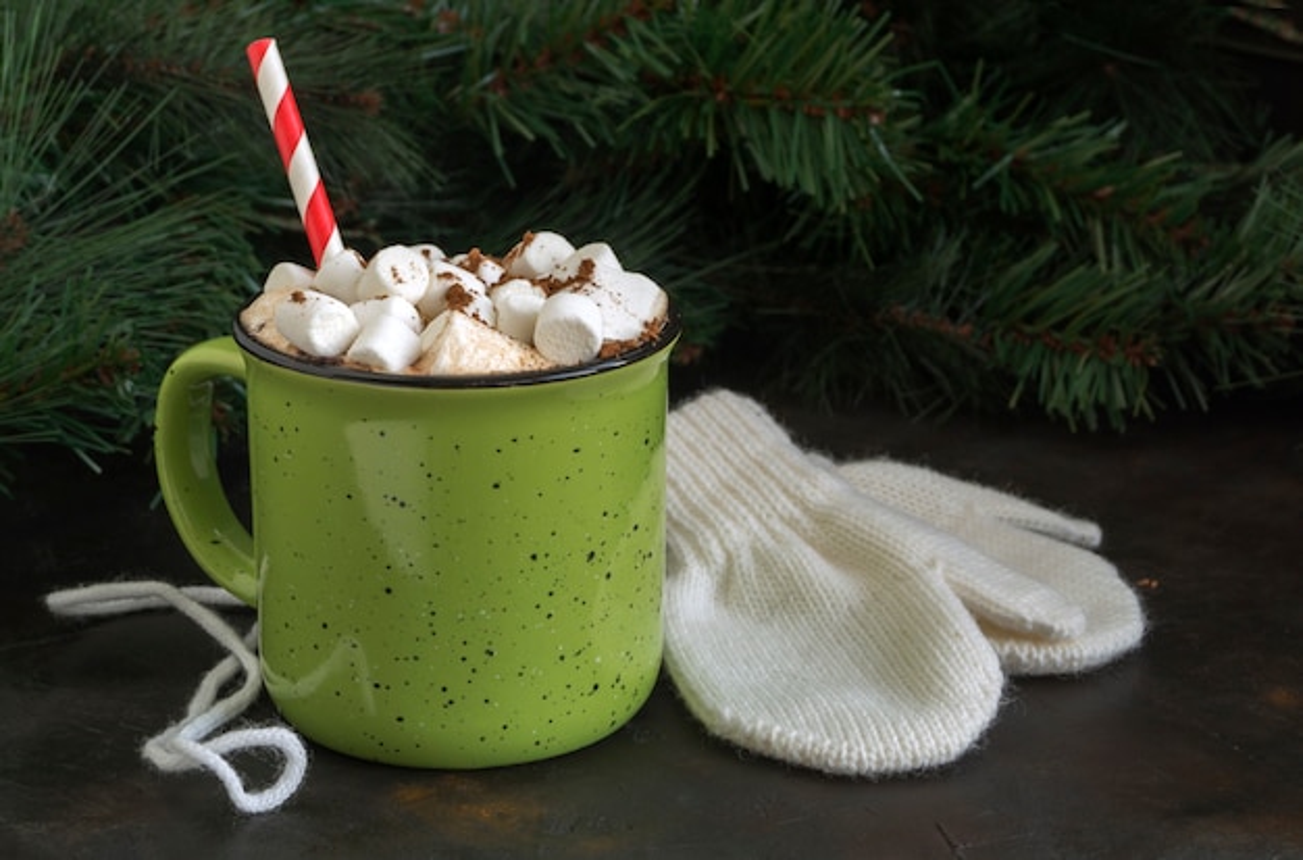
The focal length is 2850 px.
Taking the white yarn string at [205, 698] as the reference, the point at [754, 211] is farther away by 24.2 centimetres.
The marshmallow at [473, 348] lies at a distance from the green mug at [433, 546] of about 4.2 centimetres.
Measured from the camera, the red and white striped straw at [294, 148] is 62.4 centimetres away.
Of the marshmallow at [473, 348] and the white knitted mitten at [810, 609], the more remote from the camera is the white knitted mitten.
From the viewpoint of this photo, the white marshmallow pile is 57.9 centimetres away.
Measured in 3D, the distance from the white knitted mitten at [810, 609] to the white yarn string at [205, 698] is 14.0 centimetres.
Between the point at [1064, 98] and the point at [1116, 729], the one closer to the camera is the point at [1116, 729].
